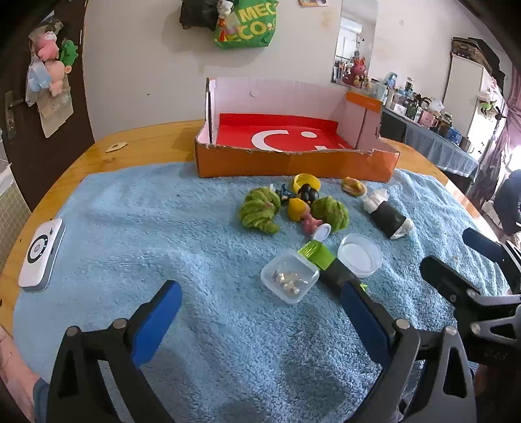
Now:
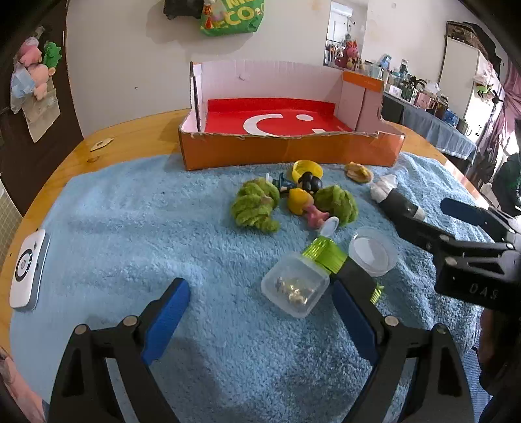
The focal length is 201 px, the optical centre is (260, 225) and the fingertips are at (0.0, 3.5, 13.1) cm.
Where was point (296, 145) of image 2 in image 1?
[298, 160]
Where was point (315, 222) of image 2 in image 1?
[310, 228]
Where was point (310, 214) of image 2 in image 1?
[305, 221]
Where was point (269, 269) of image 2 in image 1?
[268, 262]
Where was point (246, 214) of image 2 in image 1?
[252, 216]
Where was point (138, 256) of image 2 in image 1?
[154, 247]
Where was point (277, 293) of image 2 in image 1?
[274, 283]
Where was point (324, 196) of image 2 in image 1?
[319, 205]
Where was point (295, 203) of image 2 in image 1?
[294, 211]
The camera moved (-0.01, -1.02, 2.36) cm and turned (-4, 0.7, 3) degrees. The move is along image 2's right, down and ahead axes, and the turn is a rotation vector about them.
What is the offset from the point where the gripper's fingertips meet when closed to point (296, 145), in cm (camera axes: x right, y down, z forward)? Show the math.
In image 1: (298, 160)
Lens distortion: small
Without the rotation = (298, 160) rotated by (4, -0.7, -3) degrees = (293, 142)
Parallax in x = 293 - 296 = -3 px, too small to triangulate
Depth ≈ 19.1 cm
Right of the camera ≈ 3.7 cm
Down from the camera ≈ -8.2 cm
From the fingertips = (right, down, depth) - fingertips = (3.7, -8.2, 19.1) - (0.0, 3.5, 13.1) = (3.7, -11.7, 6.0) cm
Is that point where the fingertips would close? no
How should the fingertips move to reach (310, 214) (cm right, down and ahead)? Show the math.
In image 1: (305, 221)
Lens distortion: small
Without the rotation = (305, 221) rotated by (4, -0.7, -3) degrees = (302, 205)
Parallax in y = 205 - 214 = -9 px, too small to triangulate
Depth ≈ 14.9 cm
Right of the camera = (x - centre x) × depth / focal length = (310 - 260) × 14.9 / 201 = 3.7 cm
Down from the camera = (y - centre y) × depth / focal length = (214 - 225) × 14.9 / 201 = -0.8 cm
From the fingertips = (right, down, depth) - fingertips = (3.7, -0.8, 14.9) - (0.0, 3.5, 13.1) = (3.7, -4.3, 1.8) cm
Is that point where the fingertips would close? no
